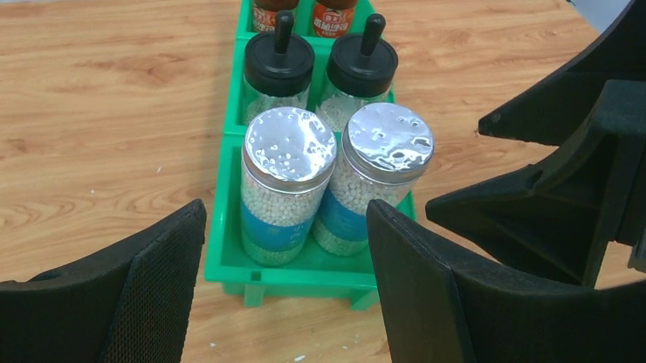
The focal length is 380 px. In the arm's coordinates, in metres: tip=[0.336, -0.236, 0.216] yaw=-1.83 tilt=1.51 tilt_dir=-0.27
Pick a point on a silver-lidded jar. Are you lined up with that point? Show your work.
Silver-lidded jar: pixel (290, 145)
Where the gripper would land if lowered straight down: (263, 324)
Gap right in the image ≈ 0.005 m
Gap up in the image ≈ 0.066 m
Image right, in the arm's axes = (cos(yaw), sin(yaw)) = (cos(-1.83), sin(-1.83)) = (-0.256, -0.967)
Image up, in the arm's axes = (-sin(yaw), cos(yaw)) = (0.967, -0.256)
Move = gap right × image right + gap up × image up = 0.005 × (-0.256, -0.967) + 0.066 × (0.967, -0.256) = (0.063, -0.022) m
New position = tip + move = (0.336, -0.236) + (0.063, -0.022) = (0.399, -0.258) m
Distance to move = √(0.063² + (-0.022)²) = 0.067 m
Lined up (within 0.02 m)? 0.067 ≥ 0.02, so no
